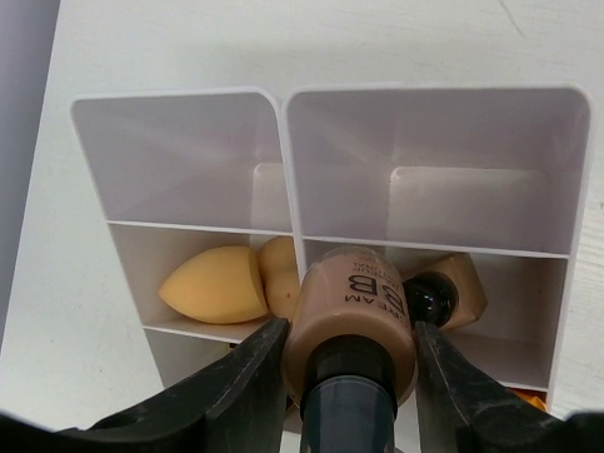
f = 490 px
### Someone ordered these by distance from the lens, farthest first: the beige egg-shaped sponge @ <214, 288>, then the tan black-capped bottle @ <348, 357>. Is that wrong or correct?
correct

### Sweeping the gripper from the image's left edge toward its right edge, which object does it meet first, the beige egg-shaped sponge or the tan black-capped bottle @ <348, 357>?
the beige egg-shaped sponge

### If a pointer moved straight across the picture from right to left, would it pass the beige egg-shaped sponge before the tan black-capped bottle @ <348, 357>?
no

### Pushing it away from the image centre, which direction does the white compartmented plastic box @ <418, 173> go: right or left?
right

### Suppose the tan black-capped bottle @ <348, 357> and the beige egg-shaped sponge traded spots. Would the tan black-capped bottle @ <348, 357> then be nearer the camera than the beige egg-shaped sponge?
no

